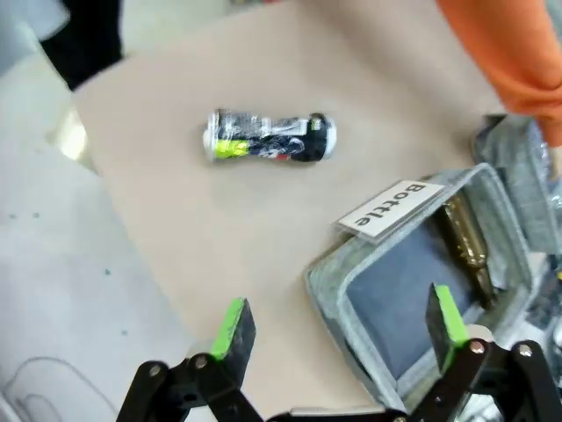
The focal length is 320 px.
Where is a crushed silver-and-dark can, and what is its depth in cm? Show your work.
Position in the image: (234, 134)
Endpoints: (204, 134), (335, 136)
Span in the image = sqrt((335 - 204)^2 + (136 - 134)^2) = 131 px
Physical span ≈ 13.6 cm
Depth = focal length * physical span / span in the image = 320 * 13.6 / 131 = 33.2 cm
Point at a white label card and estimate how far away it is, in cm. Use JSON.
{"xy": [402, 198], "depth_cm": 34.5}
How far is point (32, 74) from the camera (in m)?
1.083
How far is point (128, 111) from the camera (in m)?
0.332
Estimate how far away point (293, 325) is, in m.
0.348
